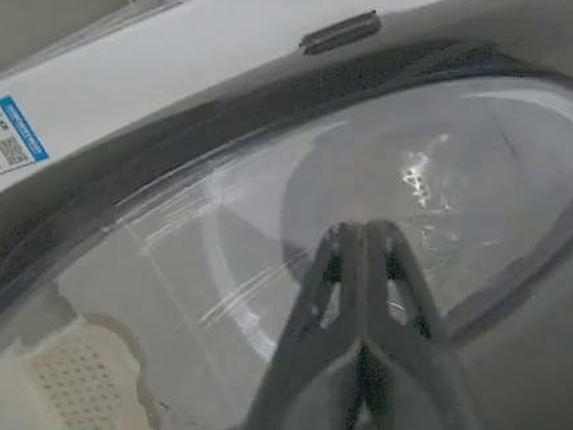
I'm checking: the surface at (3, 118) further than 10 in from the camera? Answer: yes
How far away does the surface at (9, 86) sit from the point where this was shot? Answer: about 0.678 m
